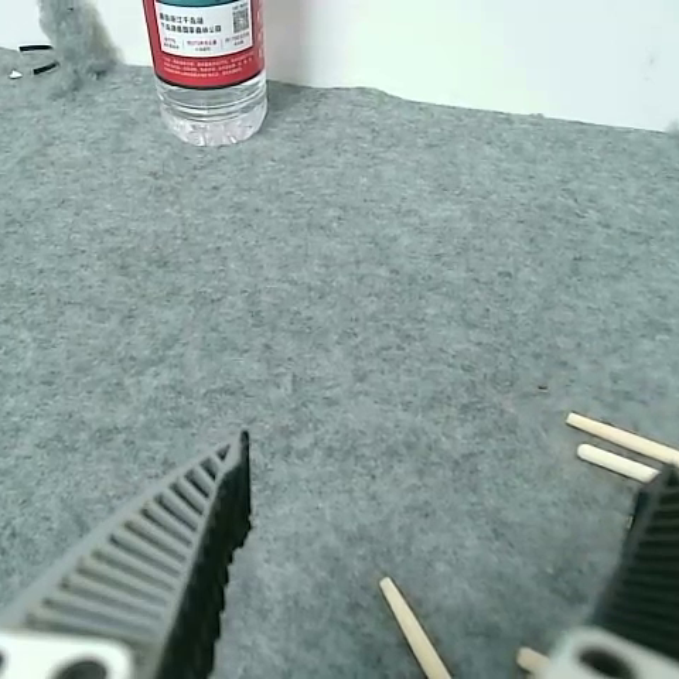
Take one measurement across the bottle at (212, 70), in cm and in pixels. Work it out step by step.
Real size ≈ 5.9 cm
Edge pixels: (155, 74), (265, 68)
Apparent size = √((265 - 155)² + (74 - 68)²) = 110 px
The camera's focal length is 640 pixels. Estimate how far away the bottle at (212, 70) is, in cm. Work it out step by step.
Depth = focal length × real size / apparent size = 640 × 5.9 / 110 = 34.3 cm
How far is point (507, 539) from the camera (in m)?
0.20
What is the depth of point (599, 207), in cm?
32.3
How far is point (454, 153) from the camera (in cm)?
35.8
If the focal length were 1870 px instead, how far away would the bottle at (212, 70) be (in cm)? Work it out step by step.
Depth = focal length × real size / apparent size = 1870 × 5.9 / 110 = 100.3 cm
